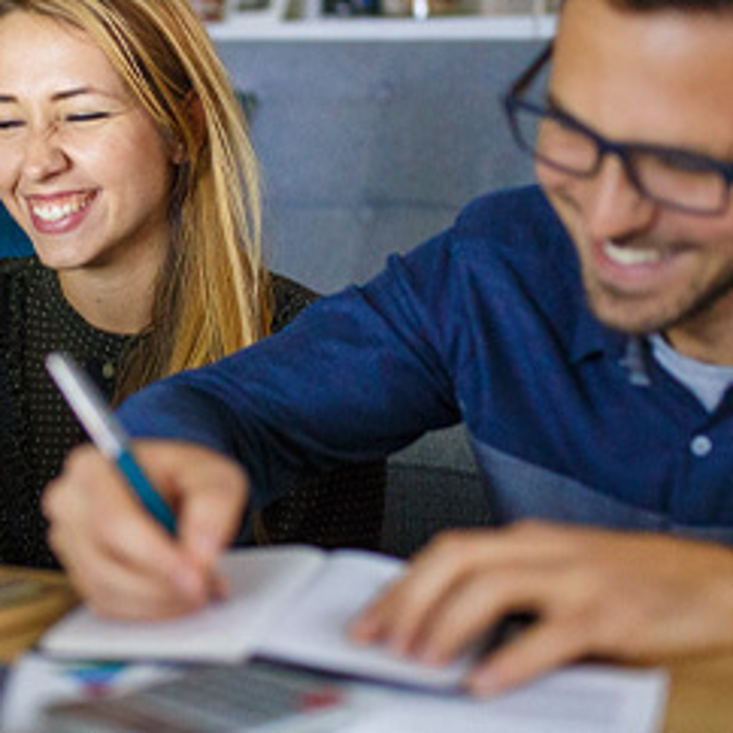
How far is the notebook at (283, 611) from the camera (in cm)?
67.4
